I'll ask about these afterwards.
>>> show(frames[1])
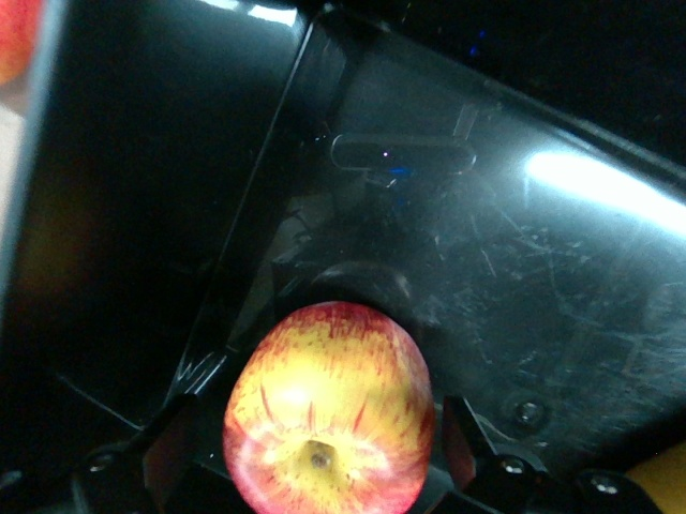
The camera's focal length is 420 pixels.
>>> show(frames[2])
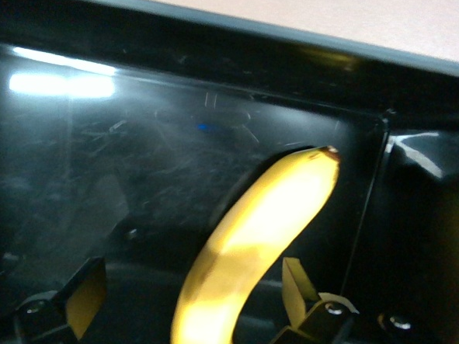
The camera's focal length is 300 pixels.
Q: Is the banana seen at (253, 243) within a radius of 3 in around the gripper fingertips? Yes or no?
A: Yes
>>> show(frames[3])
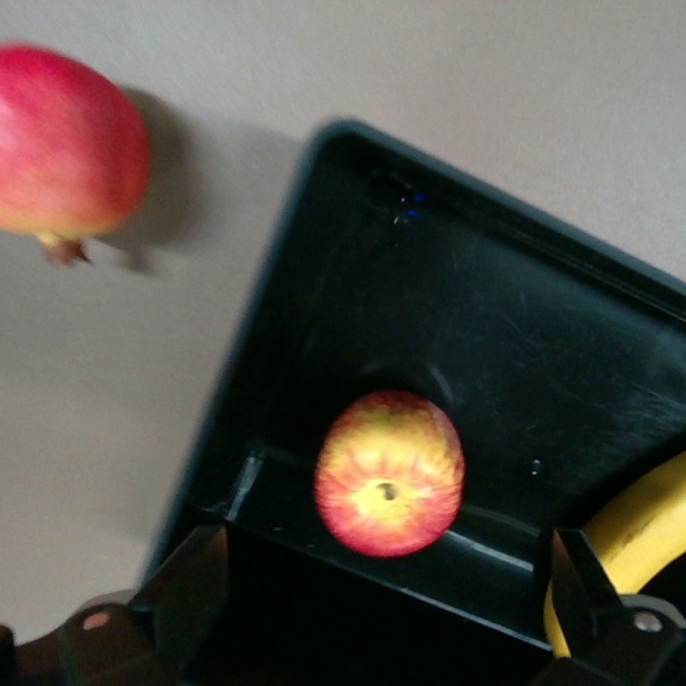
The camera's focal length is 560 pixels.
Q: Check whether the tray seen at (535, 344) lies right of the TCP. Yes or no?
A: Yes
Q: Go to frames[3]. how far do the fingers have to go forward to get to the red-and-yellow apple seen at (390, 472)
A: 3.1 in
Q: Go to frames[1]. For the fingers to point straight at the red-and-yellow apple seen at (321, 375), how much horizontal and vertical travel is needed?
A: Right: 0.1 in; up: 1.4 in
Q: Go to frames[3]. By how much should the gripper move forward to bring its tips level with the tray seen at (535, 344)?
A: 5.4 in
